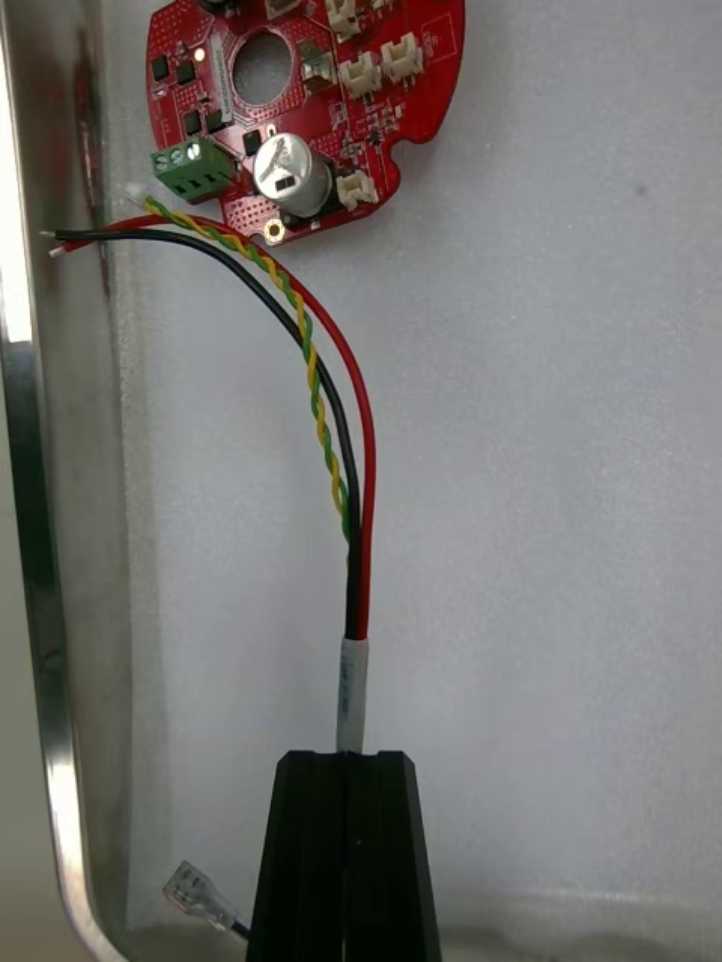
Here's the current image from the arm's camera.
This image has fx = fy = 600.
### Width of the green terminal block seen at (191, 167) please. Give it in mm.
It measures about 21 millimeters.

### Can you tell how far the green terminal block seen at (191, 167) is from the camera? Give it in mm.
Depth: 154 millimeters.

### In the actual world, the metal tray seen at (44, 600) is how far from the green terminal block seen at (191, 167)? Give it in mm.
Estimated: 123 millimeters.

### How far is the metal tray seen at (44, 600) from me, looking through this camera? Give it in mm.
Close to 161 millimeters.

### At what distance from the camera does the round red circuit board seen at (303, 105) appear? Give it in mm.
I'd estimate 154 millimeters.

